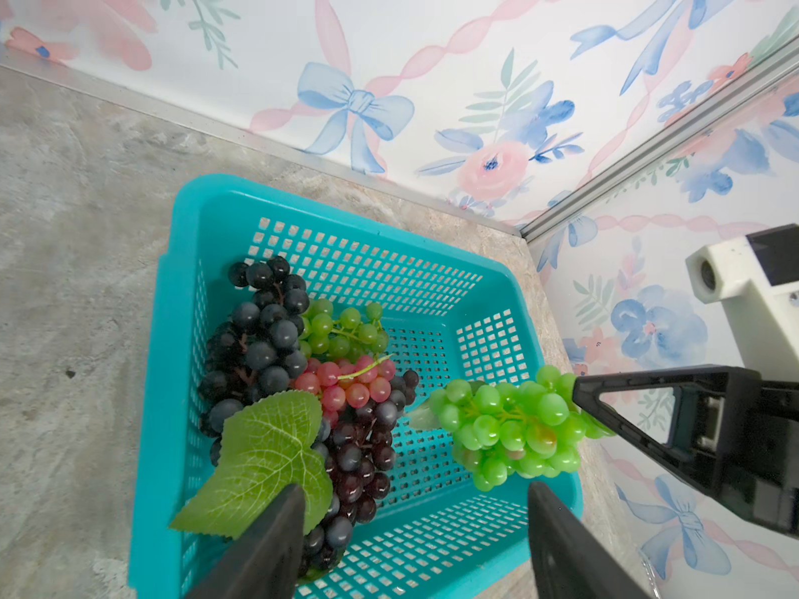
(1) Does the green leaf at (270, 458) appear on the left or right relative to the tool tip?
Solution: left
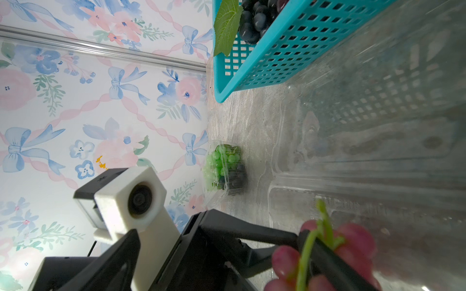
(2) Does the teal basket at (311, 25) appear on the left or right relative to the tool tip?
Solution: right
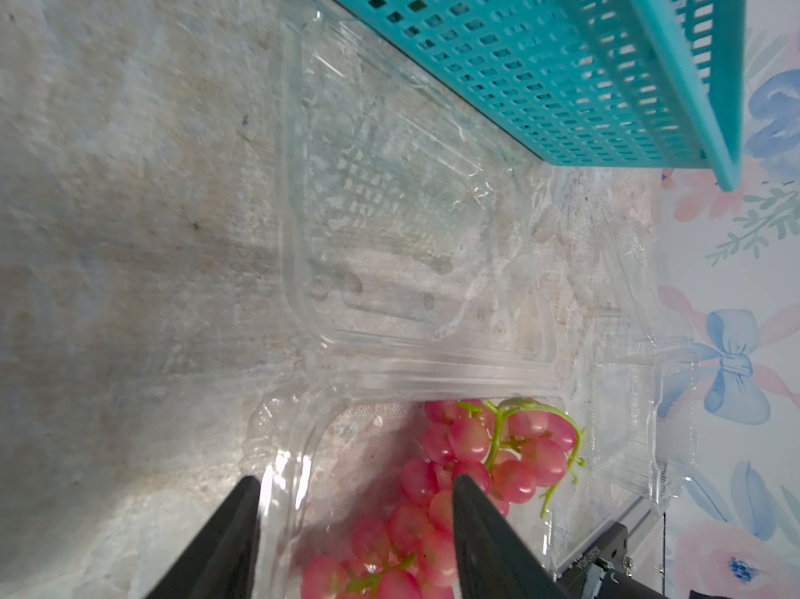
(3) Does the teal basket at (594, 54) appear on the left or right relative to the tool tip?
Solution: right
